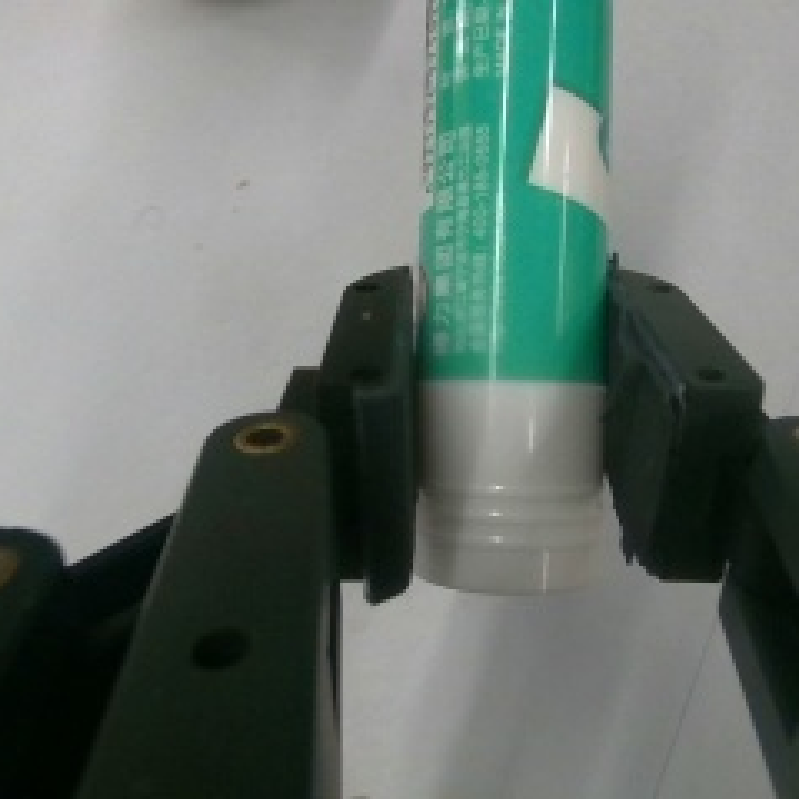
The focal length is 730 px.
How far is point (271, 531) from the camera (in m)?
0.058
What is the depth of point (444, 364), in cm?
8.4
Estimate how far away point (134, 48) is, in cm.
19.9
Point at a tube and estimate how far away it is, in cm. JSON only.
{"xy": [517, 54], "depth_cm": 8.1}
